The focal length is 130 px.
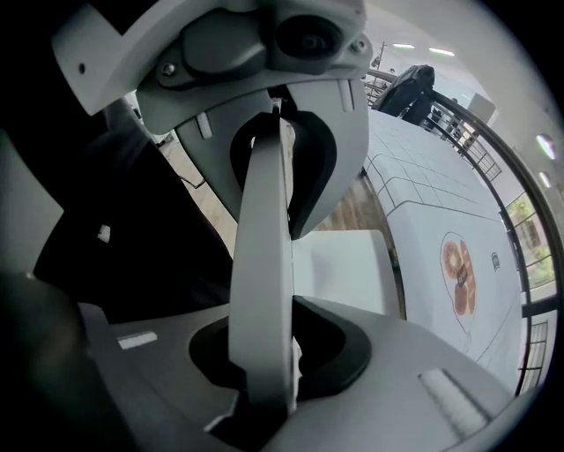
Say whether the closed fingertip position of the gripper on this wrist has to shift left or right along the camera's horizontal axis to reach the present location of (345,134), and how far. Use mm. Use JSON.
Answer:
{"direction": "right", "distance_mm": 38}

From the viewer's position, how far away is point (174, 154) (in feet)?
5.031

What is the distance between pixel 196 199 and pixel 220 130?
1.344m

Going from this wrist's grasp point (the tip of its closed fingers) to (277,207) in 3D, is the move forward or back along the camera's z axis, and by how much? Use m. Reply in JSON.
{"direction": "back", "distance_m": 0.044}

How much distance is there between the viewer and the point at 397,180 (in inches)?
7.11

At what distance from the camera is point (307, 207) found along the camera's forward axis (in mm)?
87

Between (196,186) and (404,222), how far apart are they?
1.537 metres

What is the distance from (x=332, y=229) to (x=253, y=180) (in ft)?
3.181

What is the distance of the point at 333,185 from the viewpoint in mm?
76

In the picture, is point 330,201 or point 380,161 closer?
point 330,201

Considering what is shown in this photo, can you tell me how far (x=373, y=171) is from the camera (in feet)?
0.740

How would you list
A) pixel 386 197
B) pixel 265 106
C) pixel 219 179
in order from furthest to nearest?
1. pixel 386 197
2. pixel 219 179
3. pixel 265 106

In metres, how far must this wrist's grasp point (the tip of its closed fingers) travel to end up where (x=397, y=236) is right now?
0.202

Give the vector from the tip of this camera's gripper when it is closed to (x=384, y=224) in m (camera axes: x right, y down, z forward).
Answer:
(0.863, -0.086, 0.853)

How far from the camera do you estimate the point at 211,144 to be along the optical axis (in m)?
0.054

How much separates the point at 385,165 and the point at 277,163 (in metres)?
0.246

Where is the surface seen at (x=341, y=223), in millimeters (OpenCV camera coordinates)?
(452, -37, 974)

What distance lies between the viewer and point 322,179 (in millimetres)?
74

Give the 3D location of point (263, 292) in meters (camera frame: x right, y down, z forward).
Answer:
(-0.007, 0.023, 0.045)

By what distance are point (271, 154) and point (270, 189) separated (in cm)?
3.0

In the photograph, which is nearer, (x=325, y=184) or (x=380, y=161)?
(x=325, y=184)

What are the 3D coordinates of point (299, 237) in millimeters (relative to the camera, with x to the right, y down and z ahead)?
(14, 8, 114)

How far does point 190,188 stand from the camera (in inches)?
46.67

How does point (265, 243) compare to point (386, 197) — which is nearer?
point (265, 243)

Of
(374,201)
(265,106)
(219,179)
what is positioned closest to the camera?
(265,106)

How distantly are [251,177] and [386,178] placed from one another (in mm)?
244

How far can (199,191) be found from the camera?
3.810ft
